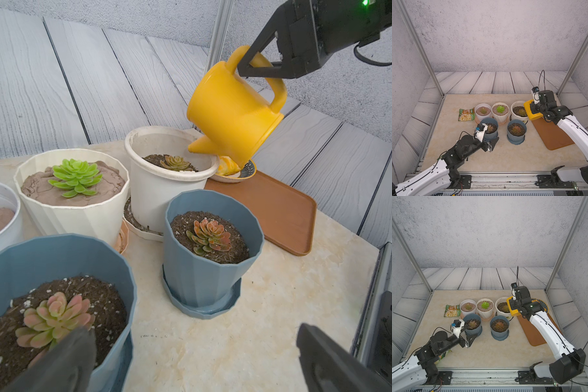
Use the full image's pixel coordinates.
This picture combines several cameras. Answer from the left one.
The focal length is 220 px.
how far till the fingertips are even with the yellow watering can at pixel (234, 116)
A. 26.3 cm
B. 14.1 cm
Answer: A
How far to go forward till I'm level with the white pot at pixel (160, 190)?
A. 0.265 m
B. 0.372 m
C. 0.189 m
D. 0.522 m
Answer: A
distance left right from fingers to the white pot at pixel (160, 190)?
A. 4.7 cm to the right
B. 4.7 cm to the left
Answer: B
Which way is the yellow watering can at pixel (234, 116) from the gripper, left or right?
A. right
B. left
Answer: A
